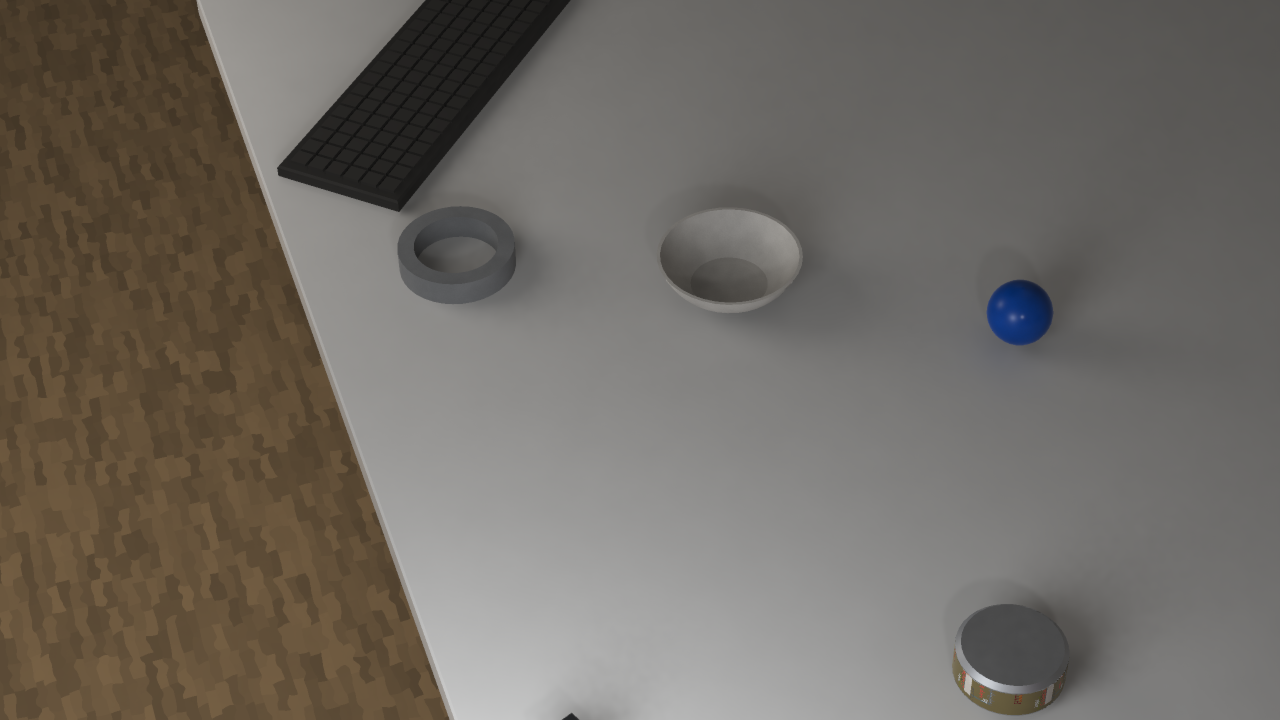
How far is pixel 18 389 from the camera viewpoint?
309.8 centimetres

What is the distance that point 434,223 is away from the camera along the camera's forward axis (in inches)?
82.15

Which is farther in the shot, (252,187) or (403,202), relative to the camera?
(252,187)

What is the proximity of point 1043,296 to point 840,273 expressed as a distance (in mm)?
194

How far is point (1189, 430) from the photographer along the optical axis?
6.295 ft

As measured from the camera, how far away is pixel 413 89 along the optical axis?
7.341ft

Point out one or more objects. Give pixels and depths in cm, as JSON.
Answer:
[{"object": "can", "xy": [1010, 659], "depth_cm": 170.6}]

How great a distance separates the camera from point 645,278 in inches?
81.20

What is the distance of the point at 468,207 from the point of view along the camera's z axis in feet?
6.886

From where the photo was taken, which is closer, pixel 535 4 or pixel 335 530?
pixel 535 4

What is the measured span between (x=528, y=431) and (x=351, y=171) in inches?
14.48

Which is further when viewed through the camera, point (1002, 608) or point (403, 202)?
point (403, 202)

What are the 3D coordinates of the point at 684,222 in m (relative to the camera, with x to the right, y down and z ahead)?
(0.040, -0.123, 2.061)

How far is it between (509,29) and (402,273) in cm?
36.3

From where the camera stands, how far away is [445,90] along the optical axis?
2.235m

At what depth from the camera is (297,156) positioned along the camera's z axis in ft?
7.106

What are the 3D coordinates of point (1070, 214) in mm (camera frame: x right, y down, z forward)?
(396, -134, 2116)

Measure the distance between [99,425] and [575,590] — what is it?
1413 millimetres
